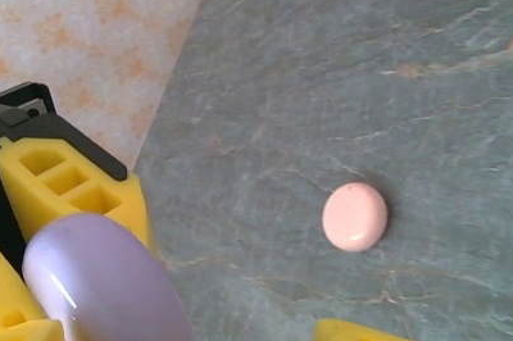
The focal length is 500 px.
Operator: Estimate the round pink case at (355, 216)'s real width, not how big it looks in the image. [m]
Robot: 0.048 meters
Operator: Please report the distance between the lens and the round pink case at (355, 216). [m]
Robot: 0.348 meters
